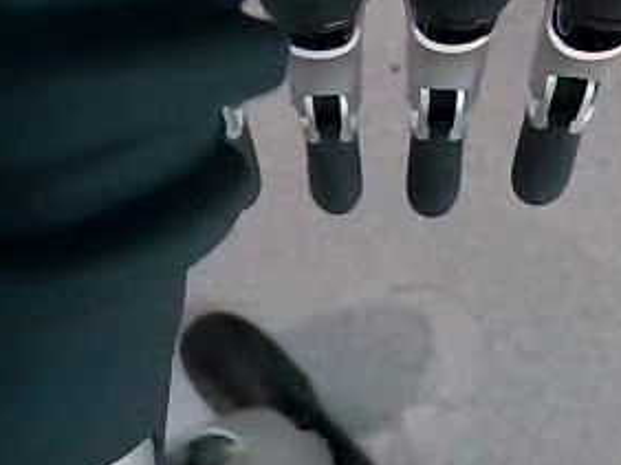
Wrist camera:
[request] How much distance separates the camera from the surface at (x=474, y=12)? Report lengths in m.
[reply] 0.131 meters.
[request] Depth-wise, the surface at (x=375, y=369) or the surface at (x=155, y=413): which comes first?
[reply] That would be the surface at (x=155, y=413).
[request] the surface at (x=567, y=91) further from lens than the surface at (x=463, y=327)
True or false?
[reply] False.
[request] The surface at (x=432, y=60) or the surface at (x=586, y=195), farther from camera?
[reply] It would be the surface at (x=586, y=195).
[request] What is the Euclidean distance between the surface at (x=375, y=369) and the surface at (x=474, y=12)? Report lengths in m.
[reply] I get 0.440 meters.
